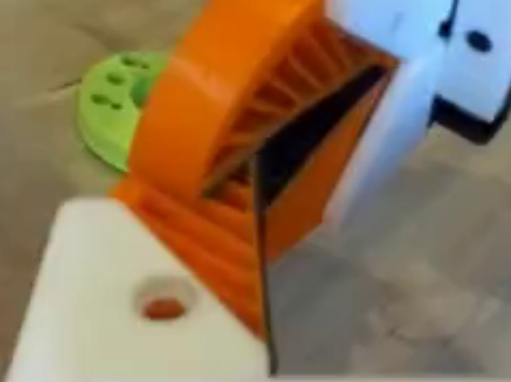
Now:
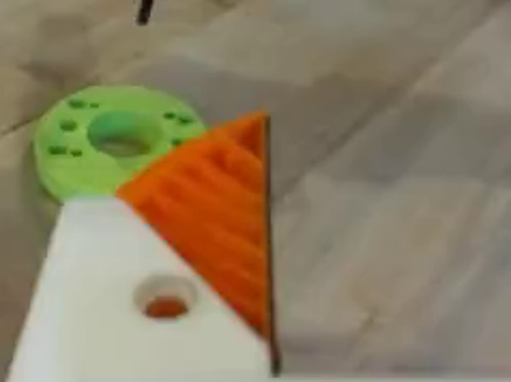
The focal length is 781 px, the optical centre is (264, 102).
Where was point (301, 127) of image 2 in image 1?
hidden
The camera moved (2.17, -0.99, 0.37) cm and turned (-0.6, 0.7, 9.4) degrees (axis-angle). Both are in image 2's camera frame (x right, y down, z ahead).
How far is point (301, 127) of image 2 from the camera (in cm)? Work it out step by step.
Same point in image 1: hidden, so can't triangulate
Depth by eye ≈ 46.0 cm
